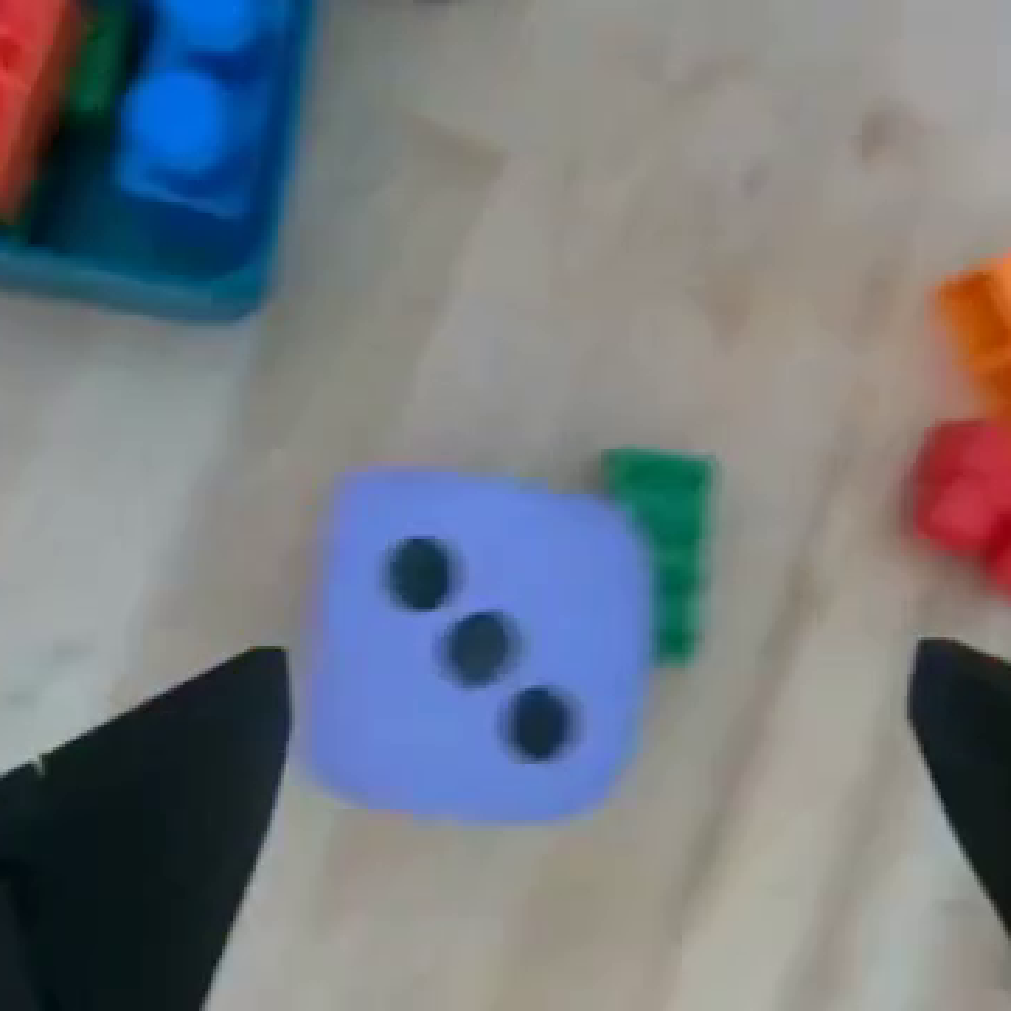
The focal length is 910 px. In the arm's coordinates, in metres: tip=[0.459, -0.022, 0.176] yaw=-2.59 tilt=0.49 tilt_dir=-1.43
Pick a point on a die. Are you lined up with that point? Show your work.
Die: pixel (473, 647)
Spot straight below the gripper: (467, 641)
Gap right in the picture ≈ 0.002 m
Gap up in the picture ≈ -0.001 m
Picture right, in the arm's axes = (cos(yaw), sin(yaw)) = (cos(-2.59), sin(-2.59)) = (-0.852, -0.524)
Picture up, in the arm's axes = (-sin(yaw), cos(yaw)) = (0.524, -0.852)
Move = gap right × picture right + gap up × picture up = 0.002 × (-0.852, -0.524) + (-0.001) × (0.524, -0.852) = (-0.002, 0.000) m
Goal = tip + move = (0.459, -0.022) + (-0.002, 0.000) = (0.457, -0.022) m
Distance to move = √((-0.002)² + 0.000²) = 0.002 m
Lined up (within 0.02 m)? 0.002 < 0.02, so yes
